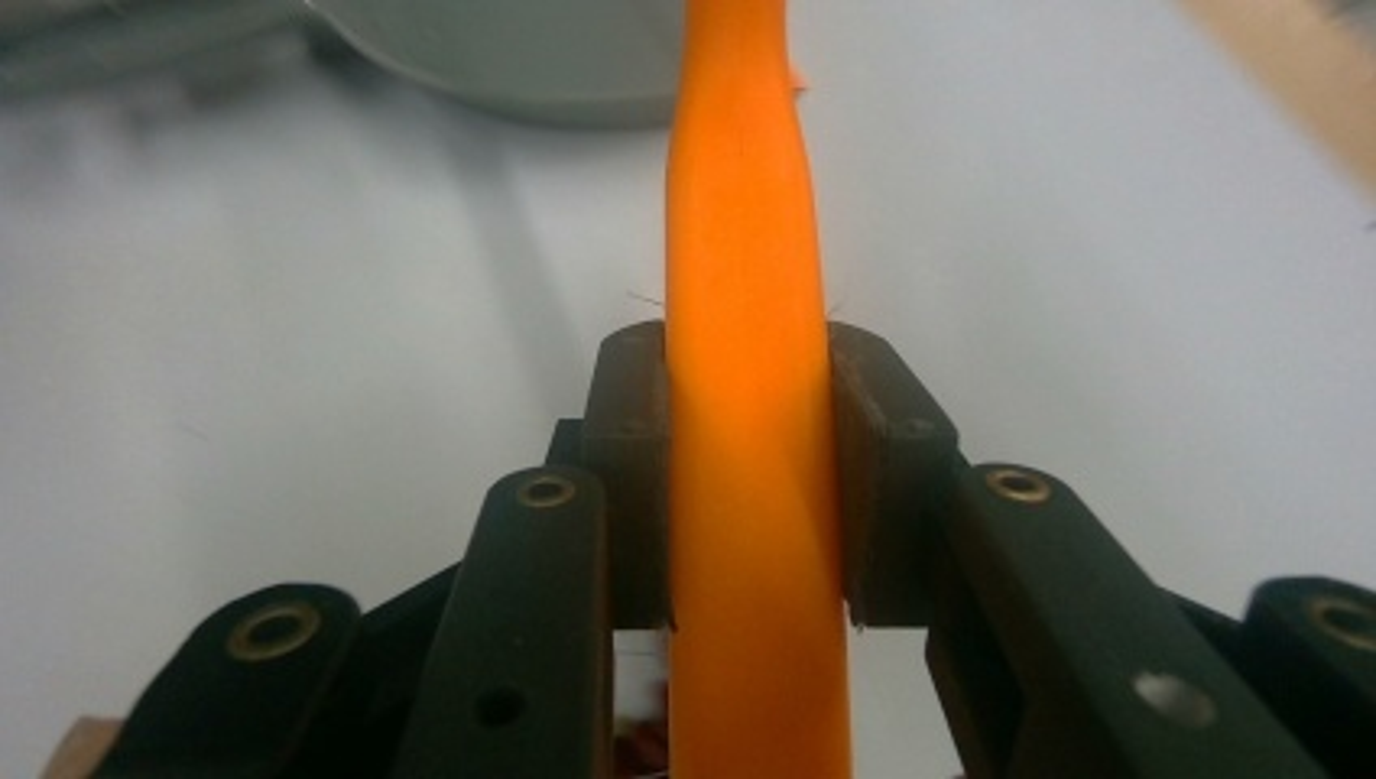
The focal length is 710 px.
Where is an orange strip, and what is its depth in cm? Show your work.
Pixel: (757, 647)
Edge pixels: (673, 390), (826, 388)
Size in the image = √((826 − 673)² + (390 − 388)²) = 153 px
True size ≈ 1.8 cm
Distance from the camera = focal length × true size / size in the image = 710 × 1.8 / 153 = 8.4 cm
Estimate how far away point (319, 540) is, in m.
0.19
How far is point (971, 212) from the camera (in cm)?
25.6
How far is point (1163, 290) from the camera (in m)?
0.25
